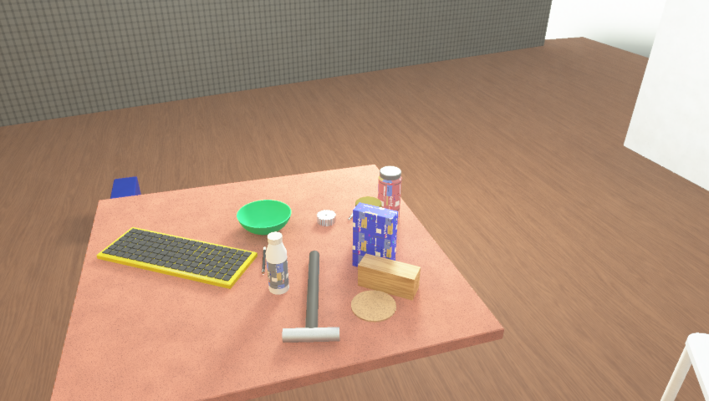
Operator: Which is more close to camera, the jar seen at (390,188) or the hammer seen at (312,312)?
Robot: the hammer
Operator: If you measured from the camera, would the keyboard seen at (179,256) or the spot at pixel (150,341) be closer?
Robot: the spot at pixel (150,341)
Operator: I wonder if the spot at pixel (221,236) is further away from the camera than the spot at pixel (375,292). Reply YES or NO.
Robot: YES
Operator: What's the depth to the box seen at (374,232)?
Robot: around 114 centimeters
